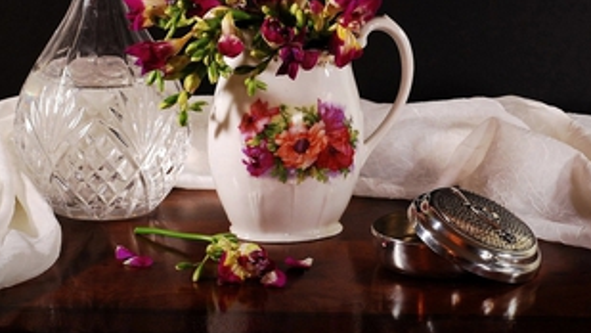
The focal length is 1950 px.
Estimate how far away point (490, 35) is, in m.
1.691
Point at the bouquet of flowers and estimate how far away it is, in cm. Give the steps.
Pixel: (245, 29)
Opposite edges: (127, 50), (375, 12)
Span in pixels = √((375 − 127)² + (50 − 12)²) = 251 px
Actual span ≈ 15.9 cm
Distance from the camera = focal length × actual span ÷ span in pixels = 1950 × 15.9 ÷ 251 = 123.5 cm
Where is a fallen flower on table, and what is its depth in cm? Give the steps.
Pixel: (232, 259)
Opposite edges: (134, 232), (306, 268)
Span in pixels = √((306 − 134)² + (268 − 232)²) = 176 px
Actual span ≈ 10.7 cm
Distance from the camera = focal length × actual span ÷ span in pixels = 1950 × 10.7 ÷ 176 = 118.6 cm
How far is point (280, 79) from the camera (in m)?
1.236
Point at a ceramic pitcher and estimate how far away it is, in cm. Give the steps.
Pixel: (295, 146)
Opposite edges: (230, 228), (398, 27)
Span in pixels = √((398 − 230)² + (228 − 27)²) = 262 px
Actual span ≈ 16.7 cm
Distance from the camera = focal length × actual span ÷ span in pixels = 1950 × 16.7 ÷ 262 = 124.3 cm
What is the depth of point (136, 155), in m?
1.304
